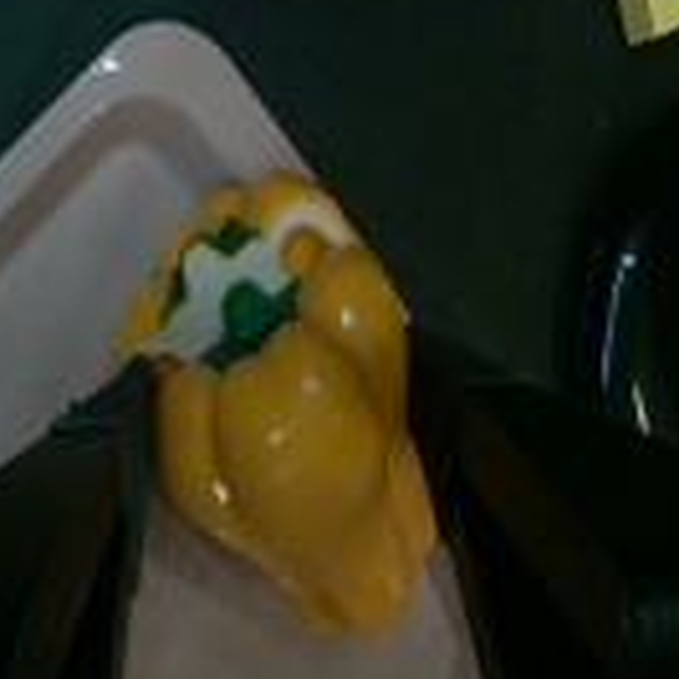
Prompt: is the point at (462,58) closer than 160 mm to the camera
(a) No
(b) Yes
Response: (a)

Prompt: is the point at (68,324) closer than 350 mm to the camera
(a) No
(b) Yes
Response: (b)

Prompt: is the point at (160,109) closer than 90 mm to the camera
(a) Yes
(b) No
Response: (b)

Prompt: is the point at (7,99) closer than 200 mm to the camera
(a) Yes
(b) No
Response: (a)

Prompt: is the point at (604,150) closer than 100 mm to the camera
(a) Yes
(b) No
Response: (b)

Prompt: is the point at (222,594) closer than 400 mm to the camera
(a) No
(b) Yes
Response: (b)

